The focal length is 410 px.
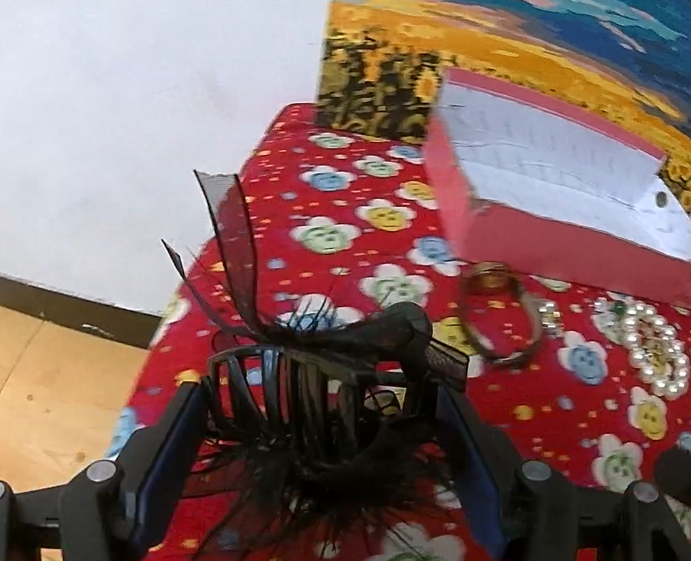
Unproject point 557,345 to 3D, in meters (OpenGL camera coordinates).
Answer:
(0.128, -0.038, -0.217)

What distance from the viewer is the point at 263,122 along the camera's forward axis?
438 mm

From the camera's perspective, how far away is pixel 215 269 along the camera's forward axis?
21.6cm

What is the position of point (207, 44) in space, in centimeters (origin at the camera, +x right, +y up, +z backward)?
(-15.1, 26.8, -38.2)

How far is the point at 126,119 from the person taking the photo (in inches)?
17.46

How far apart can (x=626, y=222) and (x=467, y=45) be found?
24.5 cm

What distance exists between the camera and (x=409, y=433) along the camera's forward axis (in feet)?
0.331

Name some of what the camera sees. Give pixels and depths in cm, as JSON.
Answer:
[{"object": "white wall", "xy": [60, 69], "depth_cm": 39.1}]

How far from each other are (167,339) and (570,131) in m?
0.391

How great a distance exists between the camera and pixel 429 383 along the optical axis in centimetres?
10.6

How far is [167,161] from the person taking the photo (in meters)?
0.481

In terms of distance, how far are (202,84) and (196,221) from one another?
7.89 inches

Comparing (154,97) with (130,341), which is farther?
(130,341)

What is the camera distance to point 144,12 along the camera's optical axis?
1.154ft

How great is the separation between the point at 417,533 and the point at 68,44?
61.2 cm

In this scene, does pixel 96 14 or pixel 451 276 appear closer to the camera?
pixel 451 276

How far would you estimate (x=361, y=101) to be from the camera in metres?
0.365
